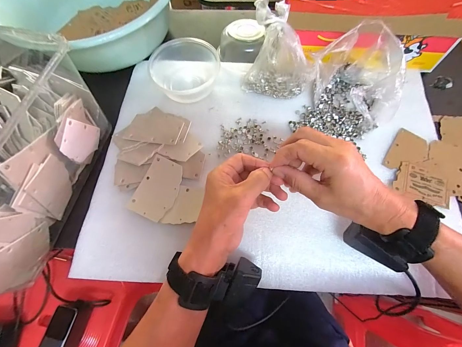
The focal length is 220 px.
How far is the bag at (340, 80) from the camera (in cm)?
33.5
